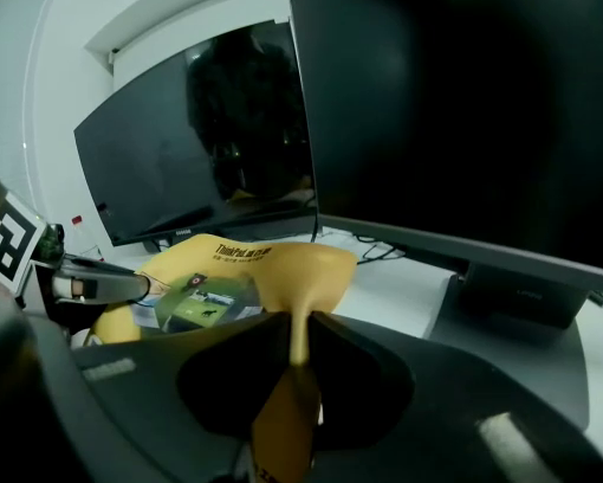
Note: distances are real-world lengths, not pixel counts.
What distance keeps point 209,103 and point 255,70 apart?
0.098 meters

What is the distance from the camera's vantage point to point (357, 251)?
1.243 feet

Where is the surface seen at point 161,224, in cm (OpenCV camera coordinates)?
(-33.2, -3.6, 36.0)

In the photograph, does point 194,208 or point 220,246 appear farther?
point 194,208

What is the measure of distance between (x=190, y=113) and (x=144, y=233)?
1.059ft

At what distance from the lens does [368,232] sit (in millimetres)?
187

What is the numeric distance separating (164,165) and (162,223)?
140mm

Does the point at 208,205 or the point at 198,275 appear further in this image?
the point at 208,205

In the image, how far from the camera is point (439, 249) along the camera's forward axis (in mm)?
134

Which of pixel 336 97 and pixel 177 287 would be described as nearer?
pixel 336 97

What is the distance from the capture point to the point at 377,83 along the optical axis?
116 millimetres

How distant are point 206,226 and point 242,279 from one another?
0.806 ft

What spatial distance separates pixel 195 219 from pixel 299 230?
0.842 feet

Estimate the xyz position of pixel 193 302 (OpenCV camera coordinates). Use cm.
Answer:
(-10.7, 6.2, 16.0)

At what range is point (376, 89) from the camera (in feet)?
0.391

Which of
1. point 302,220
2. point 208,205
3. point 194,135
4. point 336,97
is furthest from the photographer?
point 302,220

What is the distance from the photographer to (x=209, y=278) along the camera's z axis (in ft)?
0.614

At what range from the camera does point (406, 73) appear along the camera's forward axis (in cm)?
9.5

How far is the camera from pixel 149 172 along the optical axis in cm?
29.7

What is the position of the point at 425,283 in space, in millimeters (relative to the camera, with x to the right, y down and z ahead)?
(196, 70, 250)

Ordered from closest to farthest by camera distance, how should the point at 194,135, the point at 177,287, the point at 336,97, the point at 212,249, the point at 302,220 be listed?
1. the point at 336,97
2. the point at 177,287
3. the point at 212,249
4. the point at 194,135
5. the point at 302,220

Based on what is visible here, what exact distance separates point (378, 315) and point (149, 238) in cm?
53.5

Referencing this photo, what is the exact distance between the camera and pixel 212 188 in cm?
31.9
